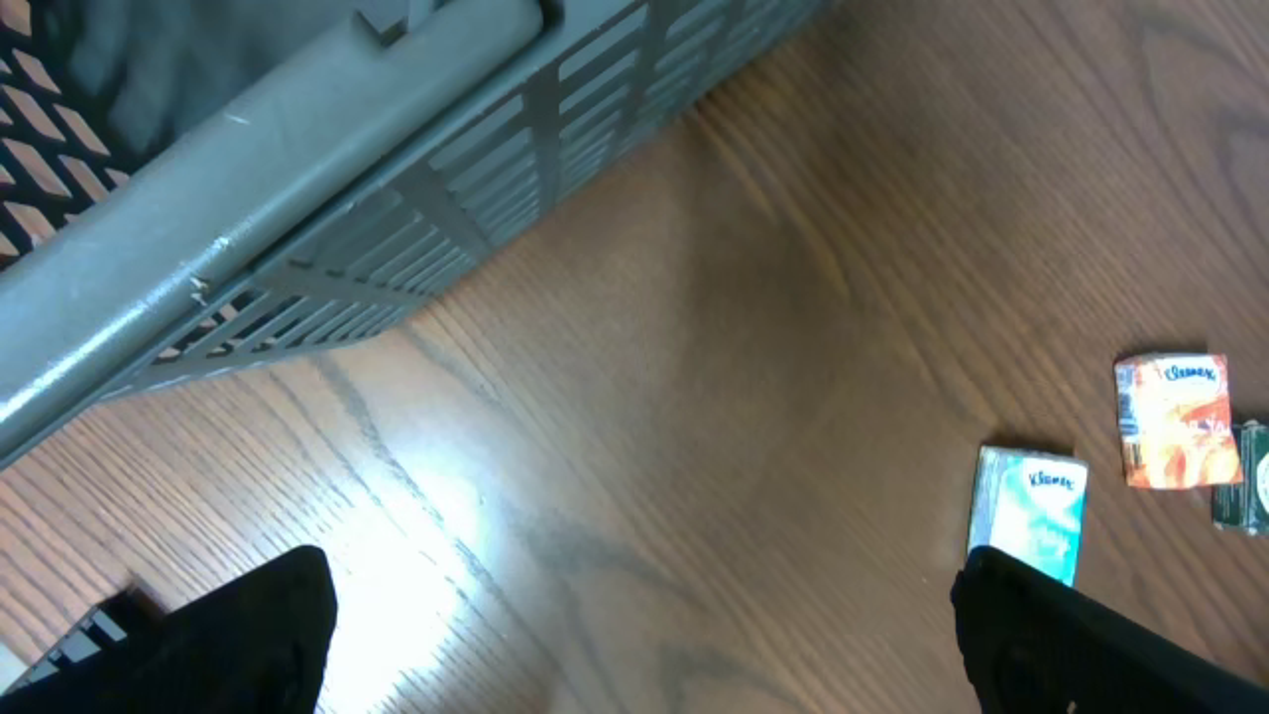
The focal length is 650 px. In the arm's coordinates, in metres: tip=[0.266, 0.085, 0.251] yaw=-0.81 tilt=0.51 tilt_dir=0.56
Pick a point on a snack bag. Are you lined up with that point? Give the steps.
Snack bag: at (1174, 385)
Going straight down, the gripper lands at: (583, 440)
Gap right in the image ≈ 0.326 m
Gap up in the image ≈ 0.033 m
Image right, in the arm's axes = (cos(yaw), sin(yaw)) = (cos(-0.81), sin(-0.81)) = (0.689, -0.724)
Image up, in the arm's axes = (-sin(yaw), cos(yaw)) = (0.724, 0.689)
Move = gap right × image right + gap up × image up = 0.326 × (0.689, -0.724) + 0.033 × (0.724, 0.689) = (0.249, -0.213) m
Target = tip + move = (0.266, 0.085) + (0.249, -0.213) = (0.515, -0.128) m
Length of the move = √(0.249² + (-0.213)²) = 0.328 m
Lined up (within 0.02 m)? 0.328 ≥ 0.02, so no
